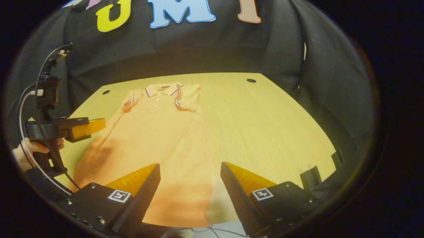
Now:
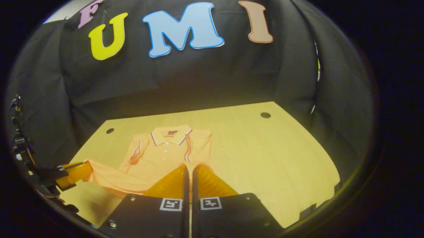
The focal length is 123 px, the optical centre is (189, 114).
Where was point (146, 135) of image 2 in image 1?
[141, 90]
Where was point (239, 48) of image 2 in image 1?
[229, 25]
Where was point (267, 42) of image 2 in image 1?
[255, 22]
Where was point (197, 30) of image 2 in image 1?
[193, 8]
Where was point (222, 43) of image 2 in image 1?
[214, 19]
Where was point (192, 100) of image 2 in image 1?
[184, 65]
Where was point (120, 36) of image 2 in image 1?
[126, 12]
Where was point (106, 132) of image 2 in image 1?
[102, 93]
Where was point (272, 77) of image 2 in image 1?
[259, 52]
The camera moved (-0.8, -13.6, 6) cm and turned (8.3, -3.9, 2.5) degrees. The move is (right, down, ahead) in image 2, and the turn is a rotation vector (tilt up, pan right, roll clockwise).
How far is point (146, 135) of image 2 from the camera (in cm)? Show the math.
In image 1: (141, 90)
Lens distortion: too large to triangulate
Depth ≈ 49.2 cm
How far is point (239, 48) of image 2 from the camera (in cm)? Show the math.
In image 1: (229, 25)
Lens distortion: too large to triangulate
Depth ≈ 45.9 cm
